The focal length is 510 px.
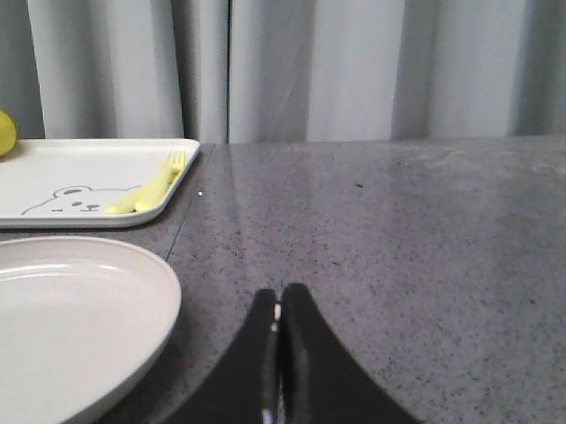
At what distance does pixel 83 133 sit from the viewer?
0.717 metres

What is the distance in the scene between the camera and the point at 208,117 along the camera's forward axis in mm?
704

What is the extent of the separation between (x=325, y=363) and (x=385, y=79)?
2.169 ft

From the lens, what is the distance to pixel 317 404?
71 mm

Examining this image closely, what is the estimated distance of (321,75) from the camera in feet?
2.322

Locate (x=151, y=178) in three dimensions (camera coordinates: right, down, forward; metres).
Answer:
(-0.142, -0.037, 0.556)

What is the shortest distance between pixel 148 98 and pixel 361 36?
29.9cm

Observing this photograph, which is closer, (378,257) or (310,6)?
(378,257)

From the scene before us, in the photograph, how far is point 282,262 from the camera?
1.256 ft

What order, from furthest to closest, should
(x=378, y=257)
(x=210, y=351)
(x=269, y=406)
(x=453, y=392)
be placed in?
(x=378, y=257), (x=210, y=351), (x=453, y=392), (x=269, y=406)

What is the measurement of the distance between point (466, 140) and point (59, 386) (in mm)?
601

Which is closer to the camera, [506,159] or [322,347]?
[322,347]

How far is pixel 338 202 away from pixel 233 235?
0.395 feet

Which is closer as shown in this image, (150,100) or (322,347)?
(322,347)

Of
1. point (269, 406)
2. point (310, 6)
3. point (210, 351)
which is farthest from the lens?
point (310, 6)

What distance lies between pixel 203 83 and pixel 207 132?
68 mm

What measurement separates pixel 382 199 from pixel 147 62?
0.374 meters

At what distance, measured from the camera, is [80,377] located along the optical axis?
267mm

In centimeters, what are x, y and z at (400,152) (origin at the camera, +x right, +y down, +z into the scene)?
(14.8, -7.5, 64.8)

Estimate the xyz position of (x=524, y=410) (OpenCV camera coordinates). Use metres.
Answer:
(0.111, 0.091, 0.245)

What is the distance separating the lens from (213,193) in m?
0.518

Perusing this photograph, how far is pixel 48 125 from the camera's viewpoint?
2.306ft

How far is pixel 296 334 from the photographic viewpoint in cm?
9.1
